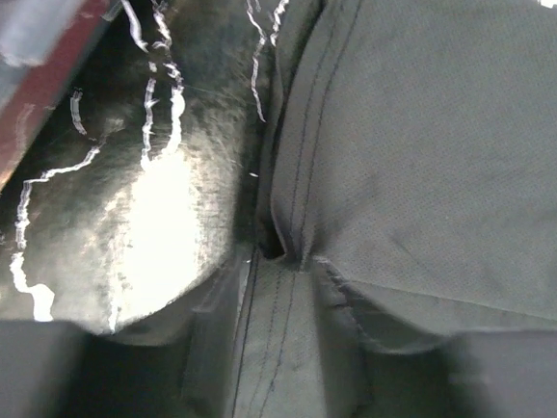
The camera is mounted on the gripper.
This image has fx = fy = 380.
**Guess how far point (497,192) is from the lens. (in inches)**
Roughly 6.4 in.

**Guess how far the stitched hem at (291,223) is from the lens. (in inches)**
Roughly 6.3 in.

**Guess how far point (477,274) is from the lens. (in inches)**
Roughly 6.8 in.

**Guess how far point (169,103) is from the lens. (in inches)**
Roughly 5.9 in.

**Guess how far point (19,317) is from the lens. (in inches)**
Roughly 6.7 in.

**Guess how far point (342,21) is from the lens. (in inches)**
Roughly 5.7 in.

